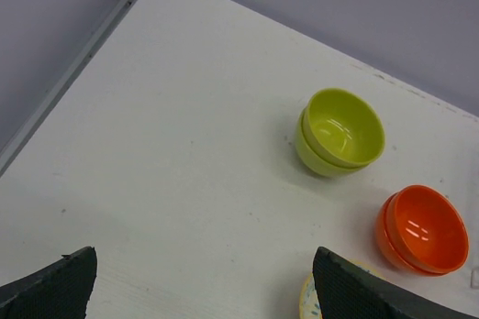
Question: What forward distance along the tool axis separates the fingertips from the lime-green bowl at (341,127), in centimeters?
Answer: 34.2 centimetres

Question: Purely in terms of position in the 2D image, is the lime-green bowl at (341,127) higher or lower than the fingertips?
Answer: higher

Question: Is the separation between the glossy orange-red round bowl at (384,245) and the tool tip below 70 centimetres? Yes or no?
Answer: yes

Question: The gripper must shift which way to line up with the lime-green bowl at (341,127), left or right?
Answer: right

